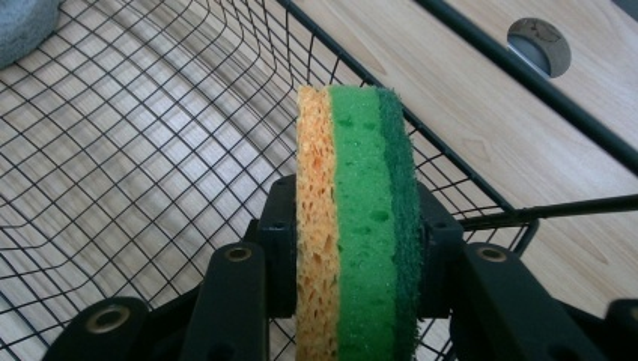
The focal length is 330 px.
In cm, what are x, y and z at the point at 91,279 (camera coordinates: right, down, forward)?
(-10.4, 4.5, 14.8)

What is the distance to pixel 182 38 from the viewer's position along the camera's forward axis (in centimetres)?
18.9

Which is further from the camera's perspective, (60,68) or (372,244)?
(60,68)

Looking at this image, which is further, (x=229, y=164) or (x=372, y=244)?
(x=229, y=164)

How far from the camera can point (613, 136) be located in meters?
0.065

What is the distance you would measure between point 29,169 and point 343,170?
0.561 feet

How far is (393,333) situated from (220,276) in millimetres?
37

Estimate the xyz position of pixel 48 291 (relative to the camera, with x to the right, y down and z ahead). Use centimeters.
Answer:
(-12.3, 5.1, 14.8)

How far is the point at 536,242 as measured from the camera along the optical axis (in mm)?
191

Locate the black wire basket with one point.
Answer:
(151, 151)

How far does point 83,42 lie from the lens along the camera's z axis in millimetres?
180

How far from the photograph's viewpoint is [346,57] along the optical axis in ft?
0.375

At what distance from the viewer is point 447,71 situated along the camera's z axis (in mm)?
214

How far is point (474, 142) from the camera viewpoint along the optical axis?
203mm

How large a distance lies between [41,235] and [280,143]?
0.121m

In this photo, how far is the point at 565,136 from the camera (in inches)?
8.45

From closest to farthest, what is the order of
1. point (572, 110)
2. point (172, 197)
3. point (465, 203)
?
point (572, 110) < point (172, 197) < point (465, 203)

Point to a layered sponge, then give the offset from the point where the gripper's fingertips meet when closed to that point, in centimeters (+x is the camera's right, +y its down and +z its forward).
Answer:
(358,218), offset (0.0, 0.2, -4.3)

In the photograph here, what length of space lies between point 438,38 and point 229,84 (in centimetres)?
14.2
